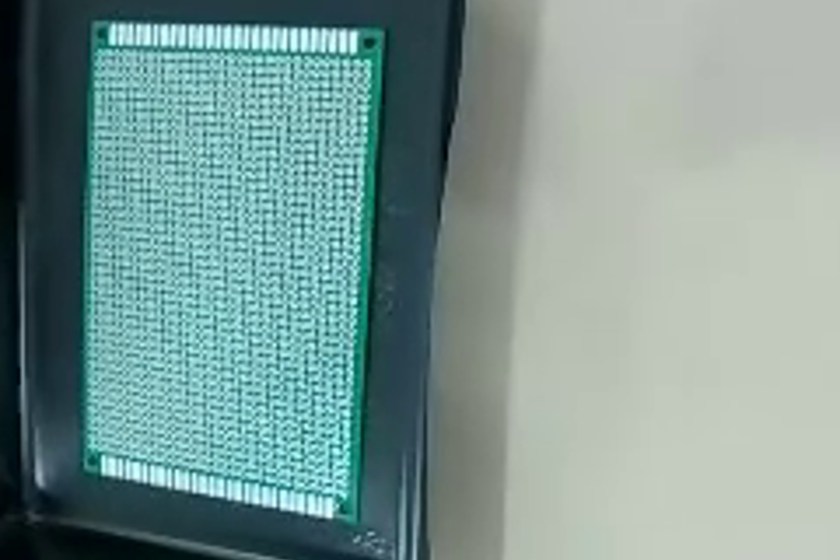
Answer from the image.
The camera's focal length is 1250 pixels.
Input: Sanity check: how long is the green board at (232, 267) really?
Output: Probably 4.7 inches.
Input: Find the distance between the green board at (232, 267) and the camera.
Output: The depth is 12.0 inches.
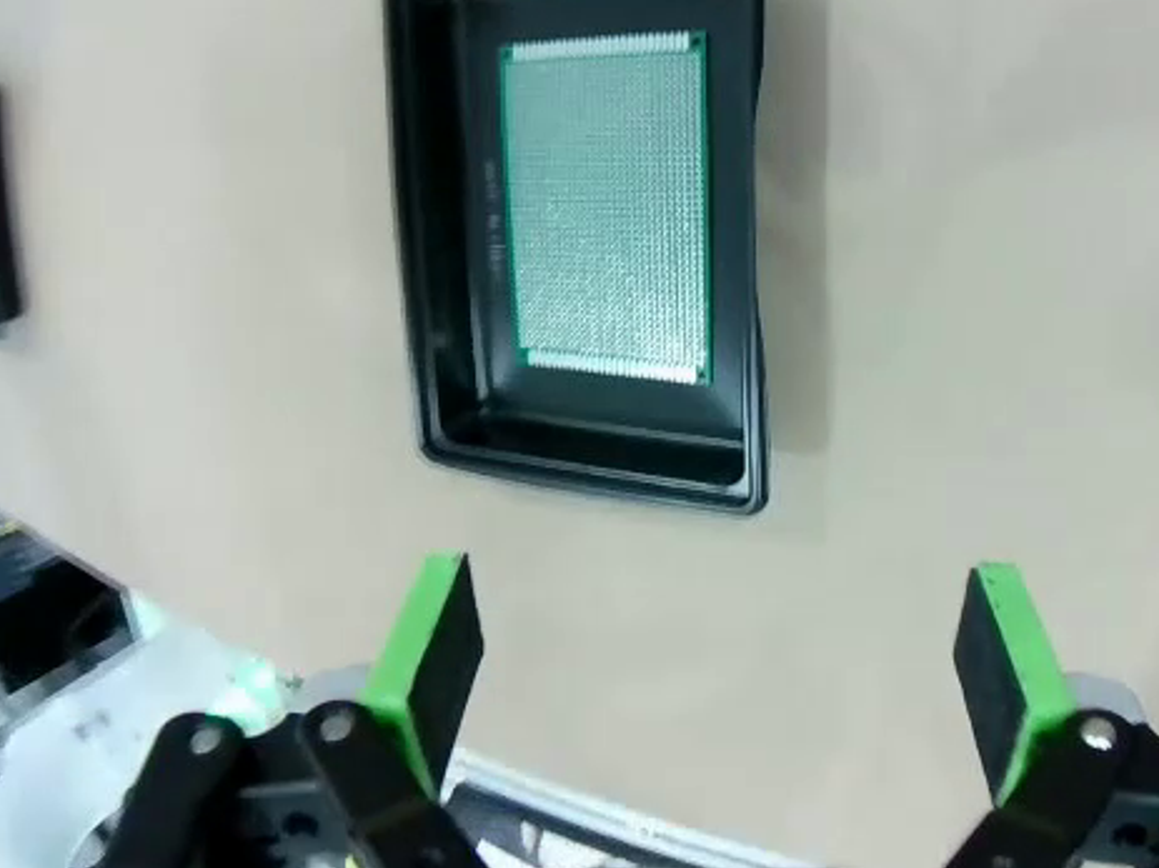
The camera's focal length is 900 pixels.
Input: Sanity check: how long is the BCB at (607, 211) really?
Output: Probably 4.8 inches.
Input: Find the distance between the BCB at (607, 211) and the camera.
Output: The depth is 12.2 inches.
